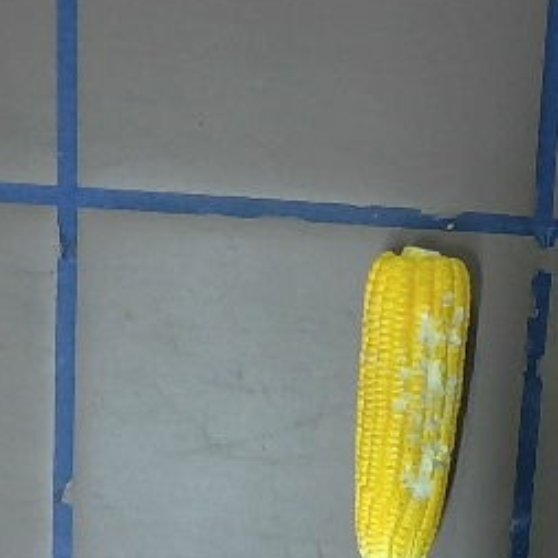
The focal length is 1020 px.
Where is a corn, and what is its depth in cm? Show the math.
Location: (417, 287)
Endpoints: (357, 427), (452, 435)
Apparent size = sqrt((452 - 357)^2 + (435 - 427)^2) = 95 px
True size: about 4.6 cm
Distance from the camera = focal length * true size / apparent size = 1020 * 4.6 / 95 = 49.4 cm
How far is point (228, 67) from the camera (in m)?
0.502
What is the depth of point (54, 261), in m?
0.515
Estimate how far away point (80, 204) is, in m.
0.511
